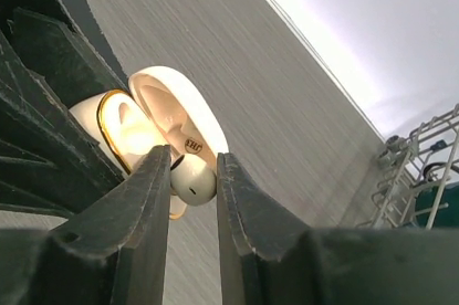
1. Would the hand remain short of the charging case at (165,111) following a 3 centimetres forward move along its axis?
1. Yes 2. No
2
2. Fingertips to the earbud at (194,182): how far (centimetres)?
0.8 centimetres
